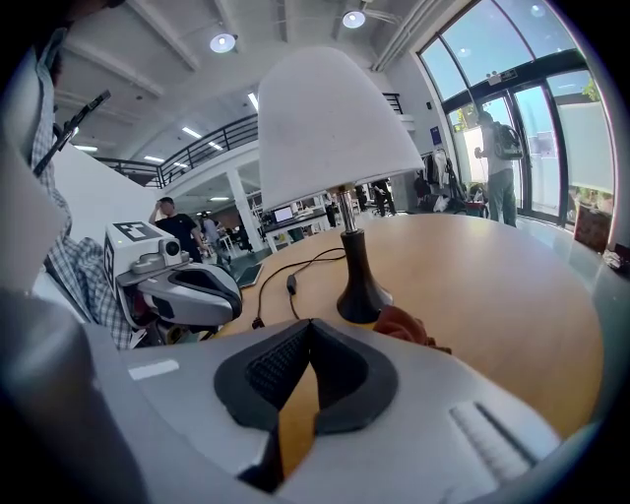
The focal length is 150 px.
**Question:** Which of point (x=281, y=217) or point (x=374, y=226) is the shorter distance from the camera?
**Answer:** Point (x=374, y=226).

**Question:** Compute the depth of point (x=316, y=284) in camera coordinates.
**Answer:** 33.9 cm.

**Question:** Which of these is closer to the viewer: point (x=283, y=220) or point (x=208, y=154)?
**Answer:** Point (x=283, y=220).

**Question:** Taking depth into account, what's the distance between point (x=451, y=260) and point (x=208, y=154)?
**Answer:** 517.3 cm.

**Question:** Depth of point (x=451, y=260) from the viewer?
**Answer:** 25.5 cm.

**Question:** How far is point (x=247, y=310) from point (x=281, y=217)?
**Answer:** 183.1 cm.

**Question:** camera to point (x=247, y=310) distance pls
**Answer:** 30.7 cm.

